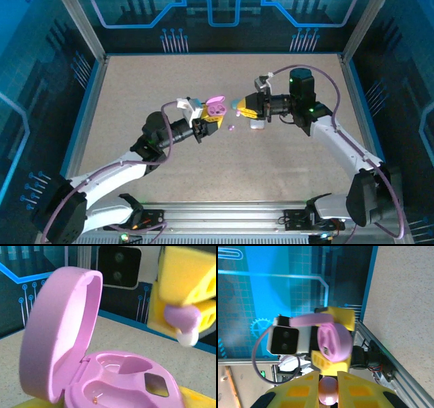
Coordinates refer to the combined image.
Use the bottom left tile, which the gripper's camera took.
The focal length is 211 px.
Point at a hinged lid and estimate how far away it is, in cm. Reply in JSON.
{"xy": [55, 342], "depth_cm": 5.0}
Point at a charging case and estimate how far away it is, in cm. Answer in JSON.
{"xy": [125, 406], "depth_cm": 6.5}
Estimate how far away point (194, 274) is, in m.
0.113
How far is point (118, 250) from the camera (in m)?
0.190
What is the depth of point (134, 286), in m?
0.207
